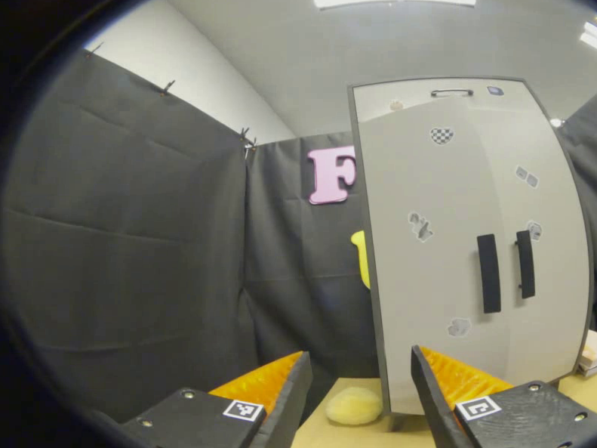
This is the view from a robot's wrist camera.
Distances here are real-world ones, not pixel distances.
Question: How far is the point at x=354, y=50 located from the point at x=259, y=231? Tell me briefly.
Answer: Somewhere around 207.0 cm.

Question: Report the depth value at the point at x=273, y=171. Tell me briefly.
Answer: 126.4 cm or so.

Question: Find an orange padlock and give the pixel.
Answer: I can't spot any orange padlock.

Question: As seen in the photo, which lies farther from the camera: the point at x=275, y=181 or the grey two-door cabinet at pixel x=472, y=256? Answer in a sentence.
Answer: It's the point at x=275, y=181.

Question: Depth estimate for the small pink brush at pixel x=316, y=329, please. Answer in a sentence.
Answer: I can't see the small pink brush here.

